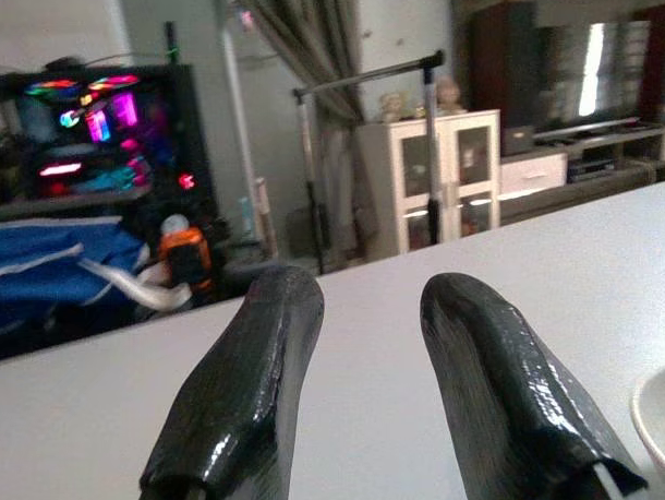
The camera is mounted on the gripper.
If I'm looking through this camera, how far away is the blue bag at column 69, row 260 (metres)? Number only.
Answer: 0.593
Check whether the distance from the camera to the point at column 81, row 146 is below 0.4 metres.
Answer: no
Work out whether the point at column 202, row 361 or the point at column 16, row 270 is the more distant one.
Answer: point at column 16, row 270
